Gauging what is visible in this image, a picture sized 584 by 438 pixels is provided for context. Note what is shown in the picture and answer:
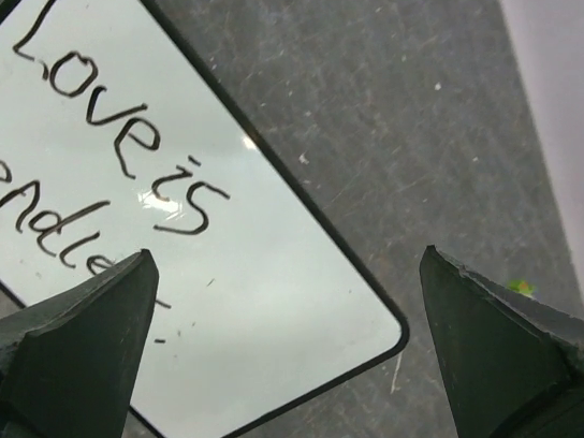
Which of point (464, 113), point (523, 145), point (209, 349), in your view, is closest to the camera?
point (209, 349)

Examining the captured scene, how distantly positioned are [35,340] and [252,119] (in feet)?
1.21

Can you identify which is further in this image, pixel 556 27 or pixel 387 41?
pixel 556 27

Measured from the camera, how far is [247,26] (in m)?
0.43

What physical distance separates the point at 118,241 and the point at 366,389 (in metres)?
0.30

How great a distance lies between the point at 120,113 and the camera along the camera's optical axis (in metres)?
0.26

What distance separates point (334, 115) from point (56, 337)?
1.357 feet

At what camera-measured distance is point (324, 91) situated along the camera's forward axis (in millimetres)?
465

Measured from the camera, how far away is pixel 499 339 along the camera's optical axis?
9.3cm

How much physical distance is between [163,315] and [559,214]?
1.785 ft

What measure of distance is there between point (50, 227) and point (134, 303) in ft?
0.66

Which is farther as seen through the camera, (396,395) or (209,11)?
(396,395)

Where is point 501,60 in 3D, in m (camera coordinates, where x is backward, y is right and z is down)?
(-0.585, 0.269, -0.203)

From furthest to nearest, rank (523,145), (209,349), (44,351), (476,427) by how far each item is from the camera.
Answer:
(523,145) → (209,349) → (476,427) → (44,351)

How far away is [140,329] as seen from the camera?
13.1 cm

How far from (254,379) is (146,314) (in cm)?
20.1

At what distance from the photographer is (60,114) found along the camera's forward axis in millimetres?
262

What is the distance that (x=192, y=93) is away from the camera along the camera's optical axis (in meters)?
0.25

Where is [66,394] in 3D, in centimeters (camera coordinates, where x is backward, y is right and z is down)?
(-8.9, -4.3, 3.3)

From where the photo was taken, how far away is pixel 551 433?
0.07m

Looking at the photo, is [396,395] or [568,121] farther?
[568,121]

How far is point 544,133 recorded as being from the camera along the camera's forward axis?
2.007 ft

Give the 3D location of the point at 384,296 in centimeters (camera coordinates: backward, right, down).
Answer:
(-28.5, 5.7, 4.7)
